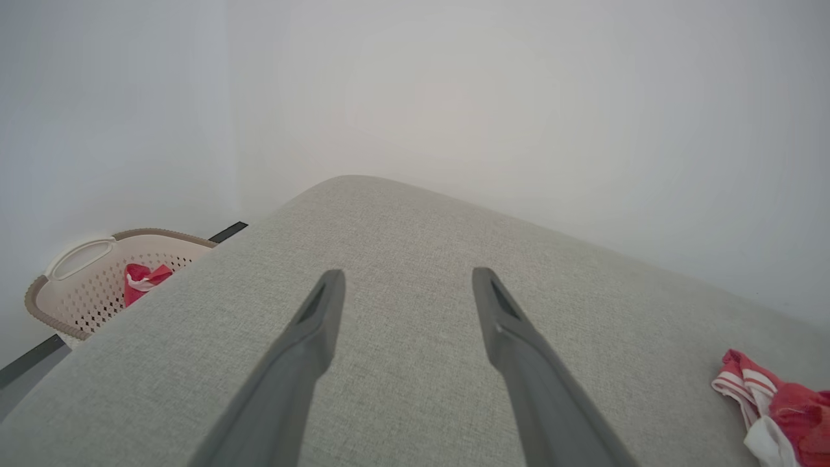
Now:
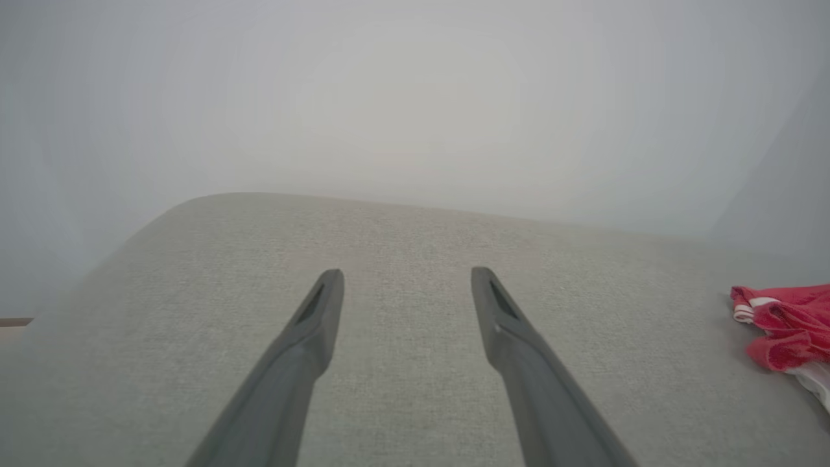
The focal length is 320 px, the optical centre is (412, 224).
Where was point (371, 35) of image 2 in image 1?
[519, 65]
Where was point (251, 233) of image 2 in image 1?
[396, 208]
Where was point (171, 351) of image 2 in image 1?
[349, 275]
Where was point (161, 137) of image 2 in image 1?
[322, 120]
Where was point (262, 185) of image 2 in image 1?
[389, 175]
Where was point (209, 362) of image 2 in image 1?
[376, 290]
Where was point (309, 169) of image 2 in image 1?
[431, 170]
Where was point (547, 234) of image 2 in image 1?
[654, 272]
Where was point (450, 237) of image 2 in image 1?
[560, 251]
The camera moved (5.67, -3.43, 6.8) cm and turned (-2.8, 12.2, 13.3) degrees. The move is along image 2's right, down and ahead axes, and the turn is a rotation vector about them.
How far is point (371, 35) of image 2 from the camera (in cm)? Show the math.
In image 1: (519, 65)
Lens distortion: small
With the camera's turn undone = (519, 65) rotated by (2.8, -12.2, -13.3) degrees = (410, 38)
Disparity in x = 410 - 371 = 39 px
Pixels from centre = 410 - 412 = -2 px
Depth = (focal length * move right - pixels from centre * move ahead) / disparity = (320 * 5.67 - (-2) * 6.8) / 39 = (1814.4 - (-13.6)) / 39 = 1828 / 39 = 46.9 cm
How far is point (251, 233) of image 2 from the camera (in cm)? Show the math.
In image 1: (396, 208)
Lens distortion: small
With the camera's turn undone = (396, 208) rotated by (2.8, -12.2, -13.3) degrees = (321, 204)
Disparity in x = 321 - 251 = 70 px
Pixels from centre = 321 - 412 = -91 px
Depth = (focal length * move right - pixels from centre * move ahead) / disparity = (320 * 5.67 - (-91) * 6.8) / 70 = (1814.4 - (-618.8)) / 70 = 2433.2 / 70 = 34.8 cm
